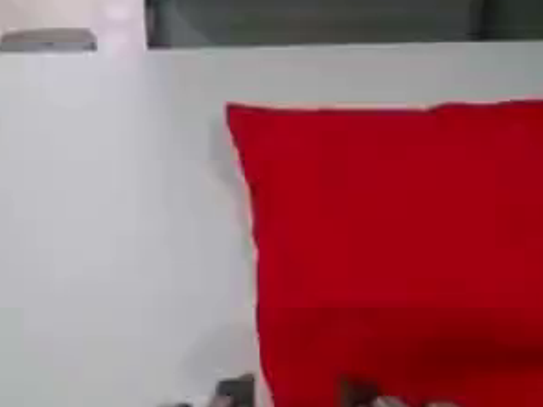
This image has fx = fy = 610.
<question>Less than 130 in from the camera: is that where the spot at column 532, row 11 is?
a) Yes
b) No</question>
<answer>a)</answer>
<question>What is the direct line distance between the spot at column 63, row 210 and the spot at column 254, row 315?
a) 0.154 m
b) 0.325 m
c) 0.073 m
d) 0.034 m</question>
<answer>a)</answer>
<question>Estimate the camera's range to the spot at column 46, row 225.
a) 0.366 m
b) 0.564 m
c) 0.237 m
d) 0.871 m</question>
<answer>a)</answer>
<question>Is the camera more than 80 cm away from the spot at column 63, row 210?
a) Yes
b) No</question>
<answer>b)</answer>
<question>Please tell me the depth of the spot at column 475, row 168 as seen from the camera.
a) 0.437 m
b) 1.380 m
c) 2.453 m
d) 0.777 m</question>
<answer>a)</answer>
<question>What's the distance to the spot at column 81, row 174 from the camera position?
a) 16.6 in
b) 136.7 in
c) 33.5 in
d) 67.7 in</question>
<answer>a)</answer>
